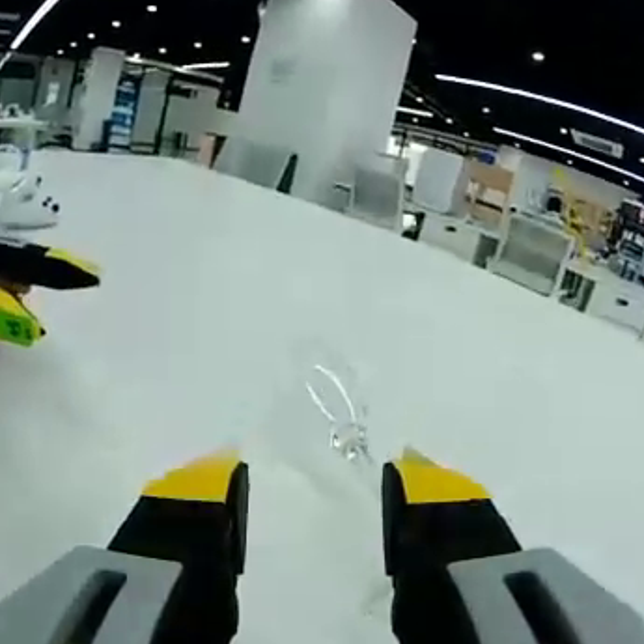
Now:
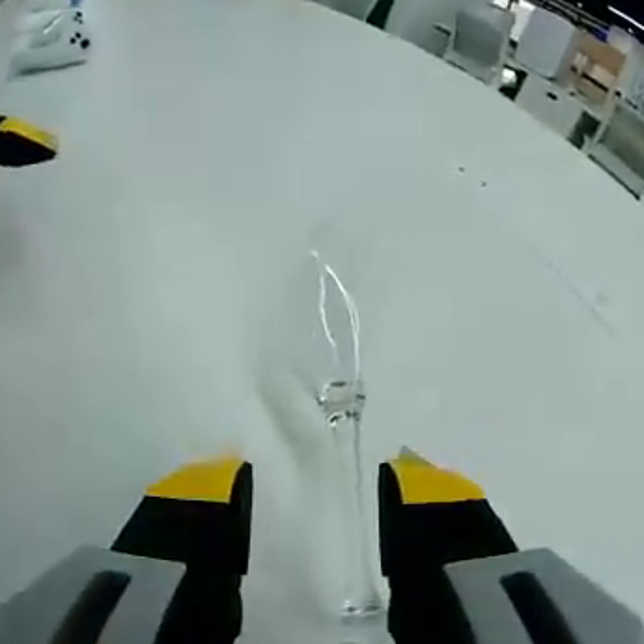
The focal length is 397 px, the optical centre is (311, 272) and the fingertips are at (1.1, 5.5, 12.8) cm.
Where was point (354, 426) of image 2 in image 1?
[365, 457]
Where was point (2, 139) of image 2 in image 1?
[52, 263]
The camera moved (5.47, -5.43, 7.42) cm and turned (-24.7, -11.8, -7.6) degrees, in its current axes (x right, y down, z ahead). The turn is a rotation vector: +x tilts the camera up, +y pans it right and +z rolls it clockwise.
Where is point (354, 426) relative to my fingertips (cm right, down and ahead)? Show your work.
Match in image 1: (365, 457)
Lens distortion: too large to triangulate
Estimated depth ≈ 18.8 cm
Right of the camera ≈ 2.2 cm
Down from the camera ≈ 7.7 cm
Offset = (right, down, depth) - fingertips = (2.2, 7.7, 18.8) - (1.1, 5.5, 12.8) = (1.1, 2.2, 6.0) cm
Between the fingers? no
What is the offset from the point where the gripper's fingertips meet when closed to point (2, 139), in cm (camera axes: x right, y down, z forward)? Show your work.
Match in image 1: (52, 263)
Lens distortion: too large to triangulate
Estimated depth ≈ 17.4 cm
Right of the camera ≈ -18.5 cm
Down from the camera ≈ -8.0 cm
Offset = (right, down, depth) - fingertips = (-18.5, -8.0, 17.4) - (1.1, 5.5, 12.8) = (-19.6, -13.5, 4.6) cm
Between the fingers? no
